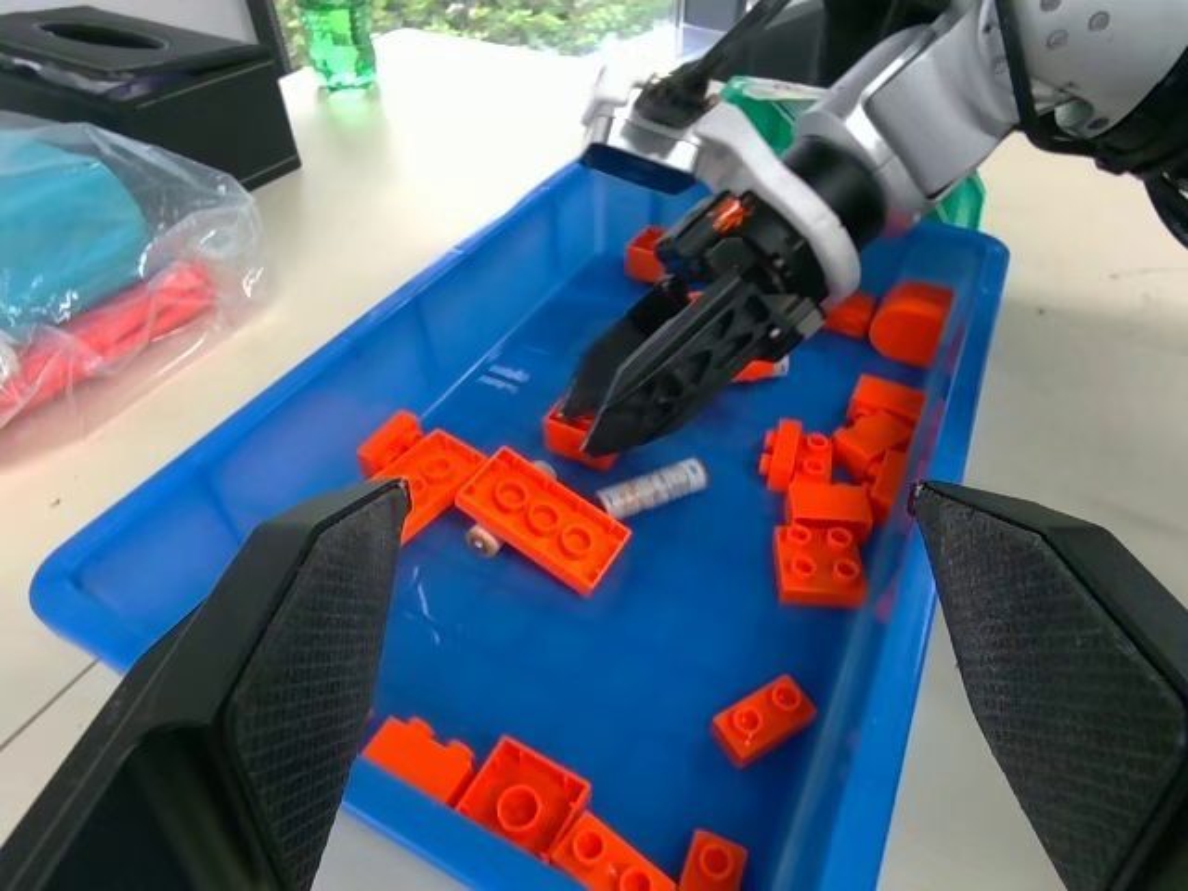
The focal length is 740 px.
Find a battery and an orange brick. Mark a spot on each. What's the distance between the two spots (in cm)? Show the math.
Battery: at (624, 500), depth ≈ 28.4 cm
Orange brick: at (776, 710), depth ≈ 22.1 cm
Offset in the image plane ≈ 7.3 cm
Depth offset = 28.4 - 22.1 = 6.3 cm
Total distance = sqrt(offset in the image plane^2 + depth offset^2) = sqrt(7.3^2 + 6.3^2) = 9.6 cm
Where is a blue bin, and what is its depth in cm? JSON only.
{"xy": [613, 682], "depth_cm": 24.0}
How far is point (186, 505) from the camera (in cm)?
23.3
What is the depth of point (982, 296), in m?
0.310
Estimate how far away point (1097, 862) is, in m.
0.065
